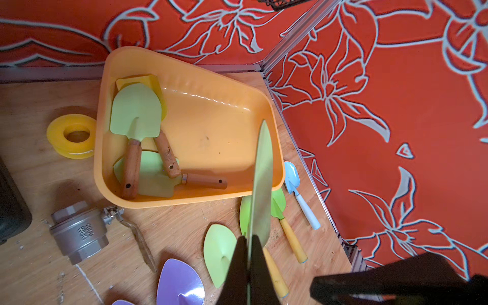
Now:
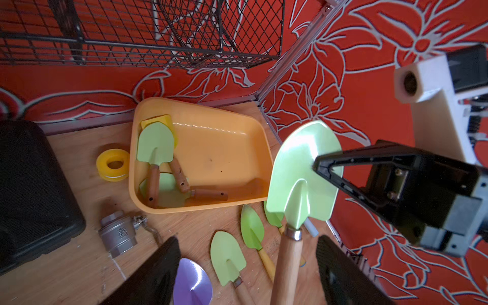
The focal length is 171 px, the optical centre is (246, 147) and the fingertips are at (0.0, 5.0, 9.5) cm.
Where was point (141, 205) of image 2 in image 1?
[113, 197]
